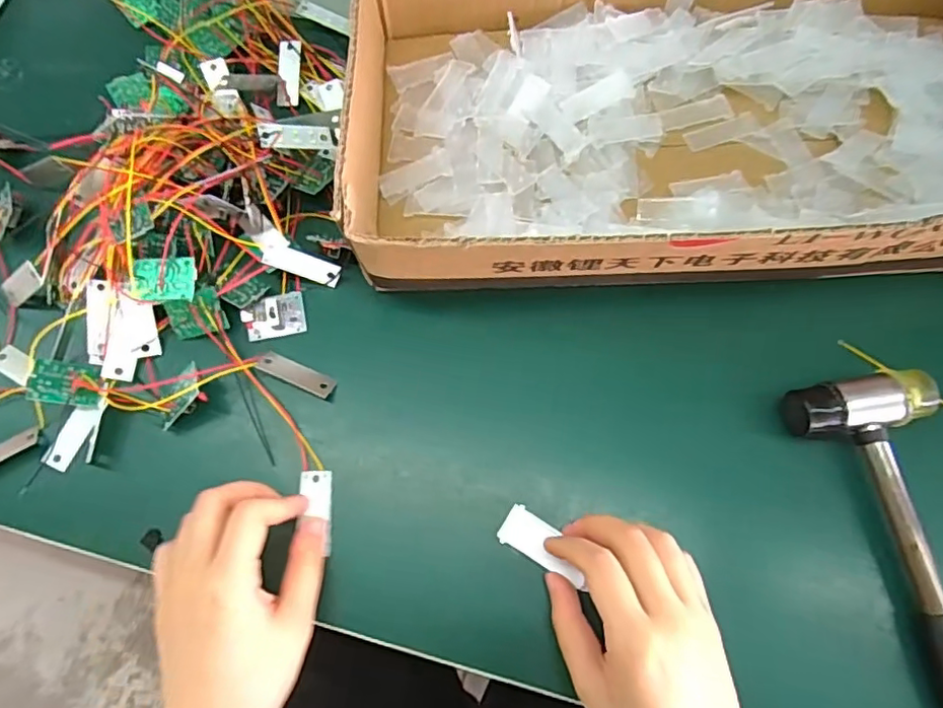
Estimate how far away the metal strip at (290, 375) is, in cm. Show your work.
Endpoints: (255, 356), (333, 391)
Actual size ≈ 5.1 cm
Apparent size = √((333 − 255)² + (391 − 356)²) = 85 px
Focal length ≈ 590 px
Distance from the camera = focal length × actual size ÷ apparent size = 590 × 5.1 ÷ 85 = 35.4 cm
